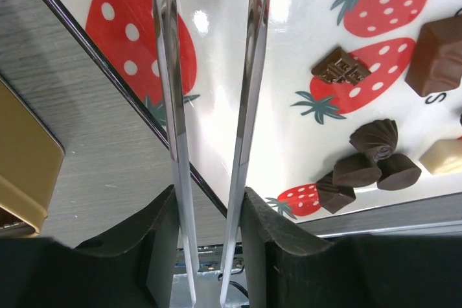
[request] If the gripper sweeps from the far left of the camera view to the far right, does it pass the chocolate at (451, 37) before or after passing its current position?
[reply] after
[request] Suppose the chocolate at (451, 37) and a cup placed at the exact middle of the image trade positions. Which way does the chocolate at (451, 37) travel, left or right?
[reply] left
